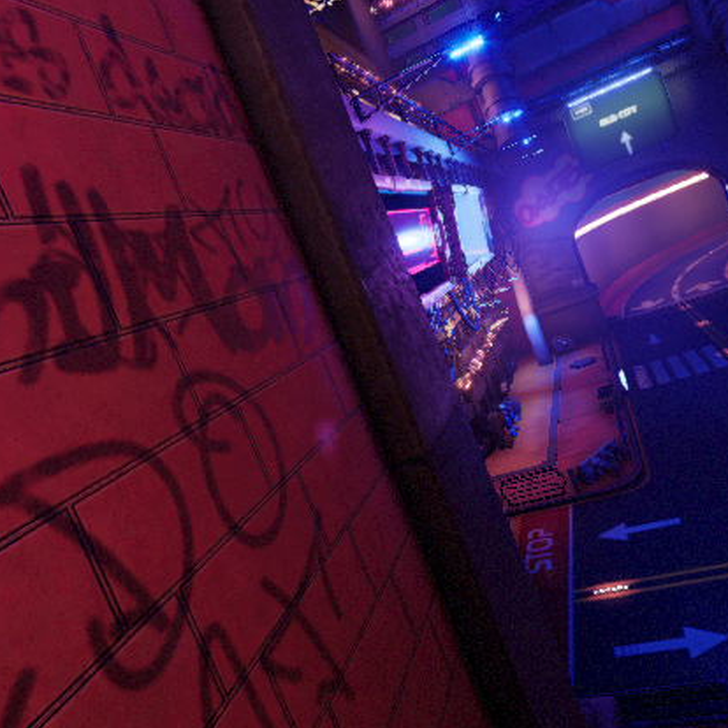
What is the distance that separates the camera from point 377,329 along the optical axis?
13.1 feet

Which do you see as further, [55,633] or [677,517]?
[677,517]

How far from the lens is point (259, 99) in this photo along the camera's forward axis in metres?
3.82

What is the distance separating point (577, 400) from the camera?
34.0m

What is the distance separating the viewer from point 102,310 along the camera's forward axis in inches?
93.9

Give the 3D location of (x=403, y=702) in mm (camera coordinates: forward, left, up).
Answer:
(3540, -258, -1966)

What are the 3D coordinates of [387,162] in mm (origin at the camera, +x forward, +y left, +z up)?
(15080, -699, 5630)

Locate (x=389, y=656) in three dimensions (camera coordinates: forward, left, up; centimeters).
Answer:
(355, -18, -171)

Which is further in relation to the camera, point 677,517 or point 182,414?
point 677,517

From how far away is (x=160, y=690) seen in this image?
7.17ft

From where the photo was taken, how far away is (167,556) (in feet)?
7.72

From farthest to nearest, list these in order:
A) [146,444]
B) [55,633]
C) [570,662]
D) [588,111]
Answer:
[588,111]
[570,662]
[146,444]
[55,633]

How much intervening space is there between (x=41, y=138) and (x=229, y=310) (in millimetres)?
1153

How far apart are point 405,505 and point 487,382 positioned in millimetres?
33020

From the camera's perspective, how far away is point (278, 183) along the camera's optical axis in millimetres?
3950

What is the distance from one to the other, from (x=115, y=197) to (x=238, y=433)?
1.24 m

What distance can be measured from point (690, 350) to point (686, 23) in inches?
1021

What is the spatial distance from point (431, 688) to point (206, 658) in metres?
2.07

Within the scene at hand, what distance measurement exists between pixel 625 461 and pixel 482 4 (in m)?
46.3

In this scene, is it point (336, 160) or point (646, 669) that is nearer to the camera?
point (336, 160)

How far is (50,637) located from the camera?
75.0 inches

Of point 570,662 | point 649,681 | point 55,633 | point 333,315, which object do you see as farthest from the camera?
point 570,662

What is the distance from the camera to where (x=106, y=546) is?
2.14m
